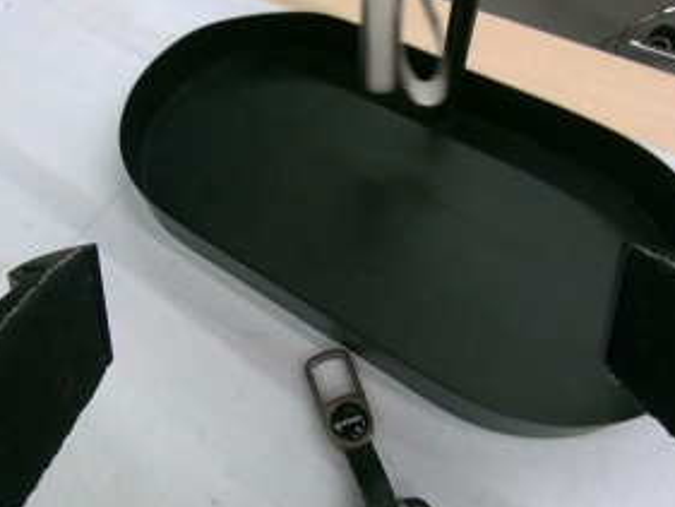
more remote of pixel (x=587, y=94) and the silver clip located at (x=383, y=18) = pixel (x=587, y=94)
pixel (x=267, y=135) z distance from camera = 29.5 centimetres
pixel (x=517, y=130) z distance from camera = 28.8 centimetres
